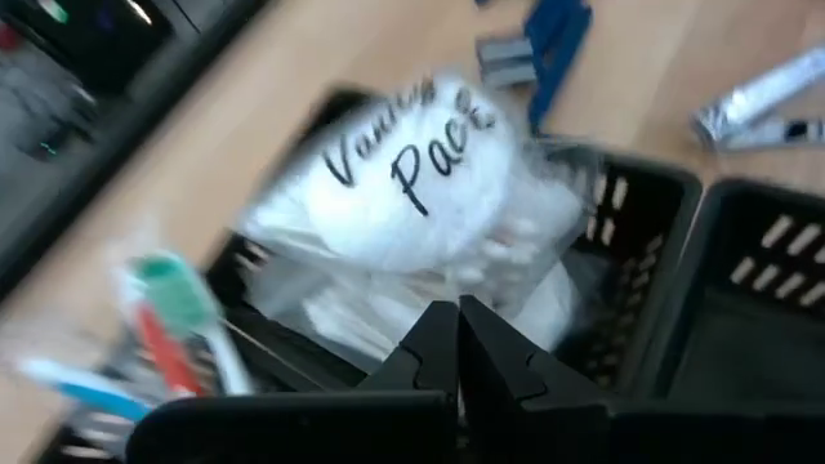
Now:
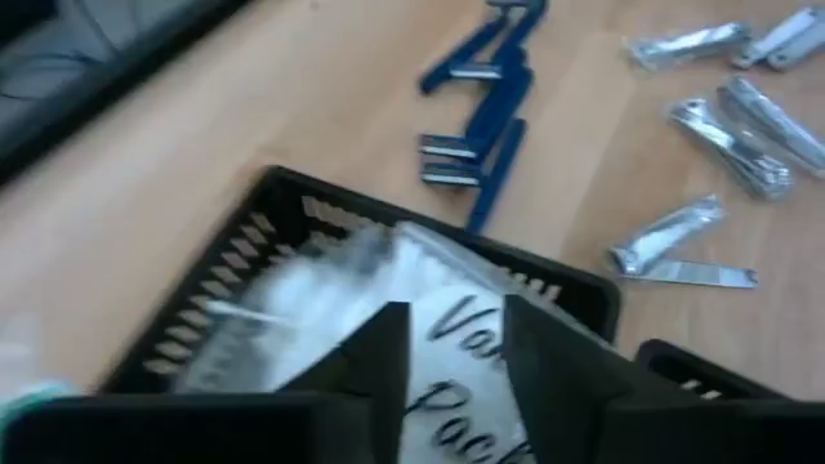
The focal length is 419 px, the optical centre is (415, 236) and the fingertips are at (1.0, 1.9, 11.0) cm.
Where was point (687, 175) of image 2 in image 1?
[804, 26]
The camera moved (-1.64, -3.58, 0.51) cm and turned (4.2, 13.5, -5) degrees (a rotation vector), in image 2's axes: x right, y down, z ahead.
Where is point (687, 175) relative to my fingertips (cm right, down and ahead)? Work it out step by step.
Same point in image 1: (804, 26)
Lens distortion: small
With the camera's turn undone = (804, 26) rotated by (-4.2, -13.5, 5) degrees = (655, 117)
Disparity in y = 117 - 175 = -58 px
Pixels from centre = 117 - 236 = -119 px
Depth = (focal length * move down - pixels from centre * move ahead) / disparity = (419 * (-3.58) - (-119) * 0.51) / (-58) = (-1500.02 - (-60.69)) / (-58) = -1439.33 / (-58) = 24.8 cm
Right of the camera ~ 16.3 cm
Down from the camera ~ -3.6 cm
Offset = (right, down, depth) - fingertips = (16.3, -3.6, 24.8) - (1.0, 1.9, 11.0) = (15.3, -5.5, 13.8) cm
Would the fingertips close on that exact spot? no
